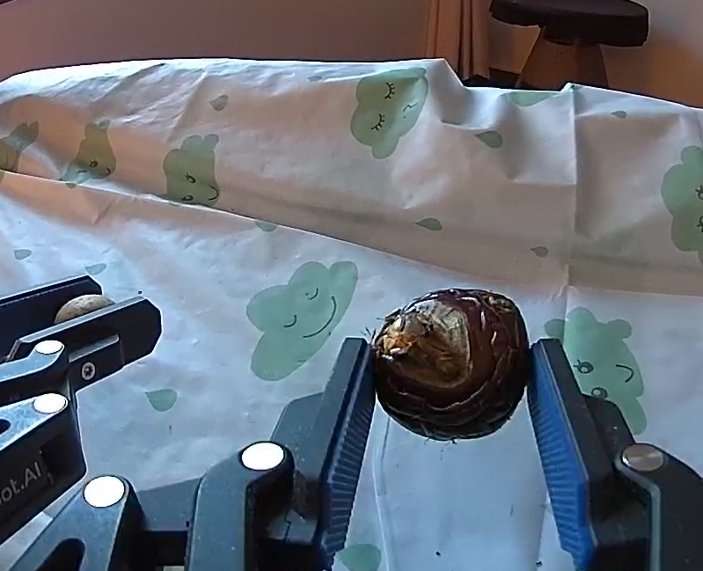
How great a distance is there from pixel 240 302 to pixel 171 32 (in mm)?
1299

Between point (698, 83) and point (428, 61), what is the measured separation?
2145mm

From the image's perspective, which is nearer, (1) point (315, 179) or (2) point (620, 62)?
(1) point (315, 179)

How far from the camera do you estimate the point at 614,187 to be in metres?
0.236

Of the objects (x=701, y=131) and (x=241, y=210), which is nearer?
(x=701, y=131)

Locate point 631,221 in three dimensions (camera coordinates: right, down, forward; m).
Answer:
(0.131, -0.028, 0.229)

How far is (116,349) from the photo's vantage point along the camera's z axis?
0.143m

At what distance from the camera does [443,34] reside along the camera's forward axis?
2.070 m

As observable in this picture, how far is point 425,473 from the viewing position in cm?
16.9

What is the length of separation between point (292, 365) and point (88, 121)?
254mm

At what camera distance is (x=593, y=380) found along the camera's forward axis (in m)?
0.190

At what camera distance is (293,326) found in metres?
0.231

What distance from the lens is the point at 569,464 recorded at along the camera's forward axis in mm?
78

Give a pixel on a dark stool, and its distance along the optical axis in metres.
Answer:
(569, 21), 1.566 metres

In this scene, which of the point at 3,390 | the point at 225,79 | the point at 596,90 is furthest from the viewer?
the point at 225,79

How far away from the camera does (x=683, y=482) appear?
6.6 cm

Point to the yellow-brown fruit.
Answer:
[83, 307]

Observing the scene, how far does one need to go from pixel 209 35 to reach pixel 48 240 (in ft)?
4.201

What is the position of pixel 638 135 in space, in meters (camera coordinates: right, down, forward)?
(0.146, -0.075, 0.241)
